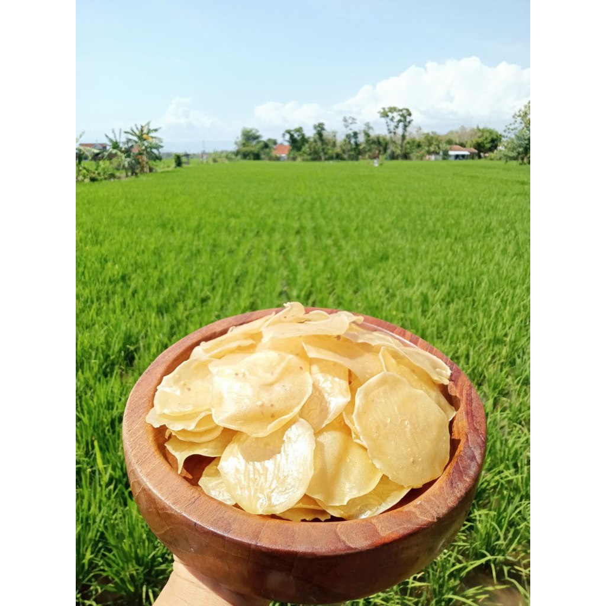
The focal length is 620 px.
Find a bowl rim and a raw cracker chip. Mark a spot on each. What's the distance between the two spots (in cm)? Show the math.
Bowl rim: at (304, 531), depth ~ 29.7 cm
Raw cracker chip: at (402, 430), depth ~ 32.6 cm
Difference across the image ~ 6.7 cm
Depth difference = 32.6 - 29.7 = 2.9 cm
Straight-line distance = sqrt(difference across the image**2 + depth difference**2) = sqrt(6.7**2 + 2.9**2) = 7.3 cm
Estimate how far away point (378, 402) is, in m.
0.330
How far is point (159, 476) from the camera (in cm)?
33.0
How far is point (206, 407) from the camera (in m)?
0.342
